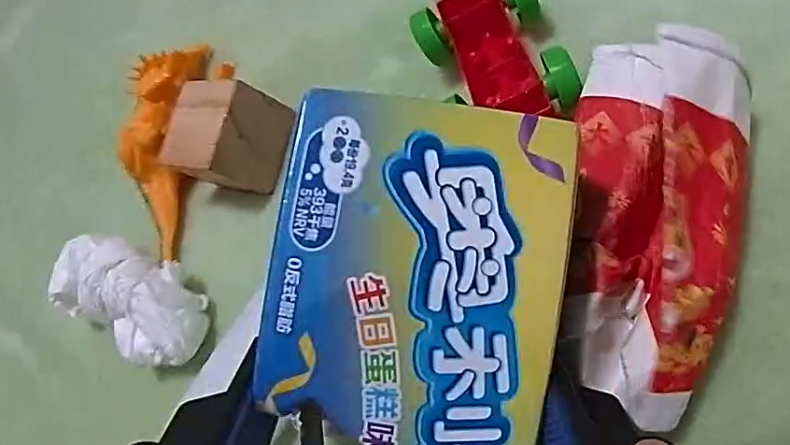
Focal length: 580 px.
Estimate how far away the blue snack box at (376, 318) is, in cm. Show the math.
Actual size: about 5.3 cm
Edge pixels: (265, 299), (554, 349)
Size in pixels = sqrt((554 - 265)^2 + (349 - 299)^2) = 293 px
Distance = focal length * actual size / size in pixels = 580 * 5.3 / 293 = 10.5 cm
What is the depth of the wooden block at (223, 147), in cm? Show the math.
Actual size: about 3.8 cm
Edge pixels: (212, 183), (245, 84)
Size in pixels = sqrt((245 - 212)^2 + (183 - 84)^2) = 104 px
Distance = focal length * actual size / size in pixels = 580 * 3.8 / 104 = 21.2 cm
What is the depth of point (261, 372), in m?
0.10
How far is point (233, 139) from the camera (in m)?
0.20
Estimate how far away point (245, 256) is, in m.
0.21
